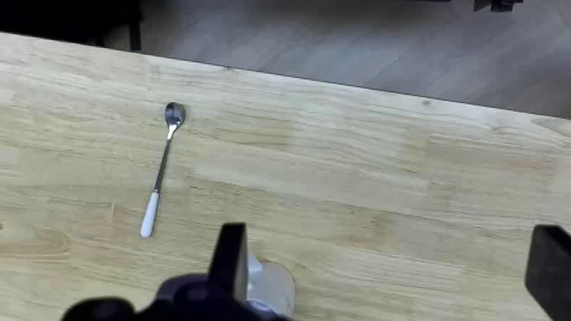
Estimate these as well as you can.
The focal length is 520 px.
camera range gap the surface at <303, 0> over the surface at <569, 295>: 1130 millimeters.
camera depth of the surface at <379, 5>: 1242 millimeters.
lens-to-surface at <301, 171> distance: 629 millimeters.
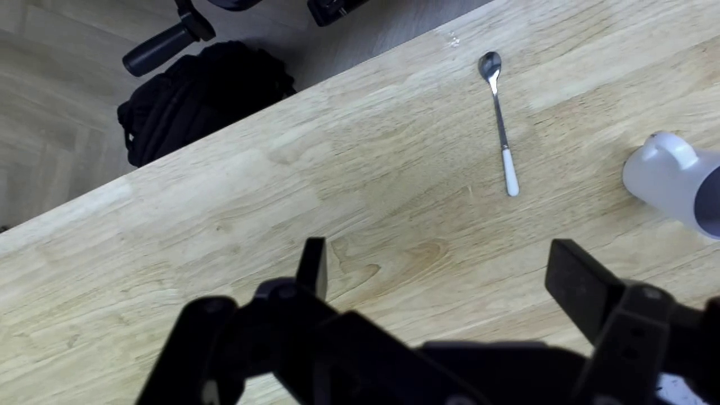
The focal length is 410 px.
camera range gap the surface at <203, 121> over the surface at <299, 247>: 199 millimeters.
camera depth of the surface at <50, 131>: 1215 millimeters.
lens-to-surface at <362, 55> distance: 1132 millimeters.
